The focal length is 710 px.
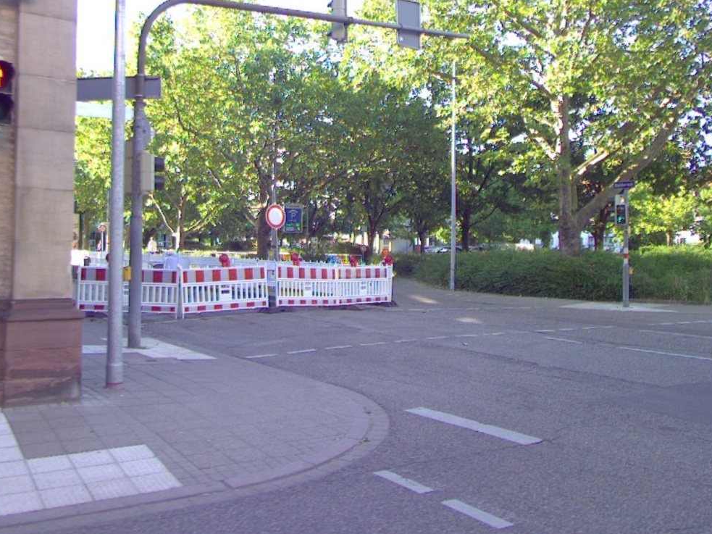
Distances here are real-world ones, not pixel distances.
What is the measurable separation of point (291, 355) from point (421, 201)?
139 ft

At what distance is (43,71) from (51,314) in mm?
2162

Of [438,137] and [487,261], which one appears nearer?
[487,261]

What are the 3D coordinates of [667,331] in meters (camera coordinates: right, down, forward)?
(5.55, 1.09, 13.68)

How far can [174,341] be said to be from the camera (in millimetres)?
10925

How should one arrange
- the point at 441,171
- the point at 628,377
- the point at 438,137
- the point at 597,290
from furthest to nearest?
the point at 441,171, the point at 438,137, the point at 597,290, the point at 628,377

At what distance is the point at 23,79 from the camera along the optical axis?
6176mm

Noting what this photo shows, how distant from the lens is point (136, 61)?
1052 centimetres

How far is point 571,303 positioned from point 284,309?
30.3ft

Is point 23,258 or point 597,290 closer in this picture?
point 23,258

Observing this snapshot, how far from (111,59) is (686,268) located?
21.2 m

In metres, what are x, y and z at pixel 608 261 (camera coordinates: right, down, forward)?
(7.98, -0.19, 23.91)

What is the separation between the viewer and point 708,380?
870cm

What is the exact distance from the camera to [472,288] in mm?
25608

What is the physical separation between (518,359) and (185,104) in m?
31.4

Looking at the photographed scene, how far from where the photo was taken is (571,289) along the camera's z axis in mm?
23720

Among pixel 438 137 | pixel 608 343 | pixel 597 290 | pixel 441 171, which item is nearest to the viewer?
pixel 608 343

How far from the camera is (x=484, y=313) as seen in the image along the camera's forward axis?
638 inches

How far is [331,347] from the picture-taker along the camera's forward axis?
34.6 feet

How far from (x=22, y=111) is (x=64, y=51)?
685 mm

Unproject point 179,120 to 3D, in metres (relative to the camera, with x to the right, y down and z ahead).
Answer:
(-9.46, -7.53, 37.09)

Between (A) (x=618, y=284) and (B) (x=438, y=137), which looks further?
(B) (x=438, y=137)

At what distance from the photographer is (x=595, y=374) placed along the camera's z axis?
29.0ft
